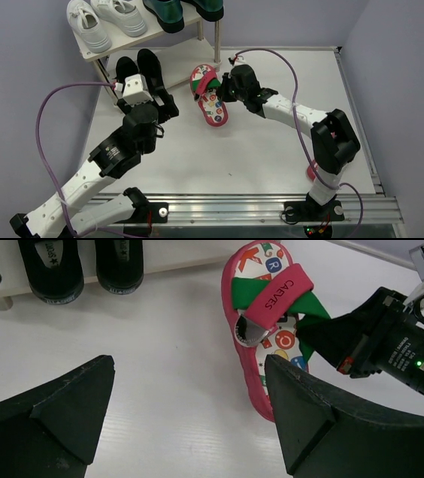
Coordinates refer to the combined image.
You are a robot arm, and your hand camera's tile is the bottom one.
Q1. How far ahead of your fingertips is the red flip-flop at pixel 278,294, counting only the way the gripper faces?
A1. 177 mm

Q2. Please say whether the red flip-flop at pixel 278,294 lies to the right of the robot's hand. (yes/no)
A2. Yes

